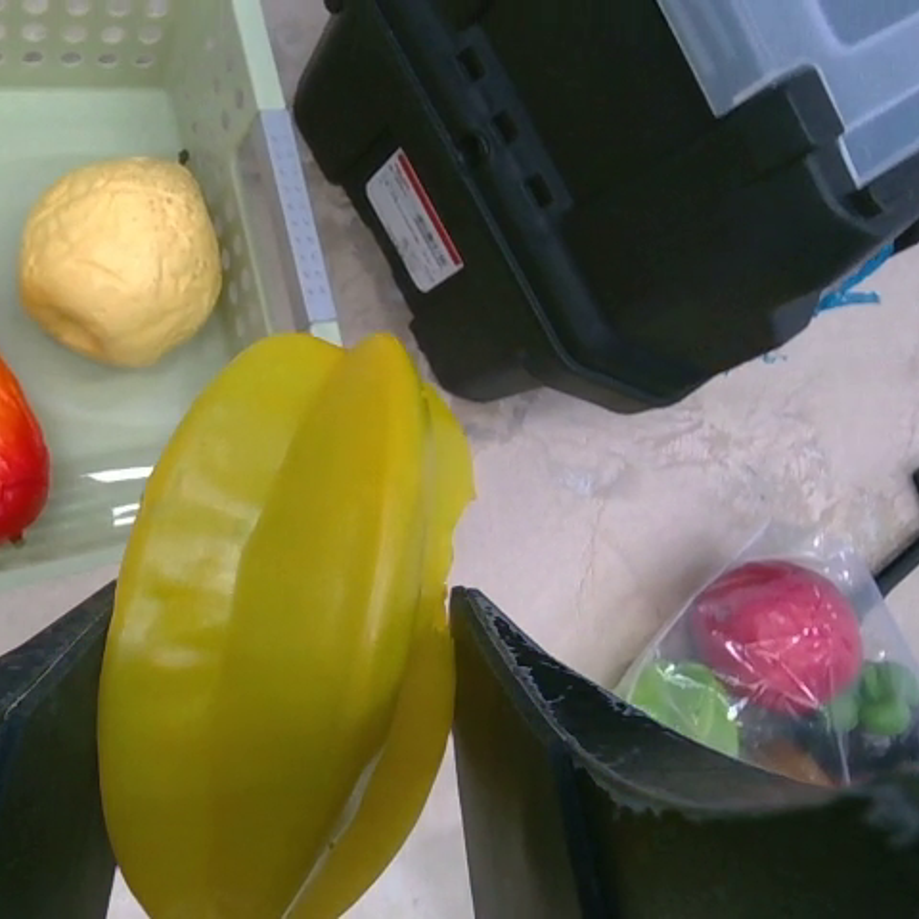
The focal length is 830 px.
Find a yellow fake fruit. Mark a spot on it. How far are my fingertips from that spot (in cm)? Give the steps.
Where the fingertips would meet: at (298, 600), depth ≈ 14.8 cm
Yellow fake fruit: at (276, 688), depth ≈ 10.6 cm
Forward = object depth - fingertip depth = 10.6 - 14.8 = -4.2 cm
Right of the fingertips ≈ -0.1 cm
Down from the fingertips ≈ 0.5 cm
Straight-line distance = √(forward² + right² + down²) = √((-4.2)² + (-0.1)² + 0.5²) = 4.2 cm
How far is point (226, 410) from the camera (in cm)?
12.6
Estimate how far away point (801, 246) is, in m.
0.227
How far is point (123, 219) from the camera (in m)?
0.280
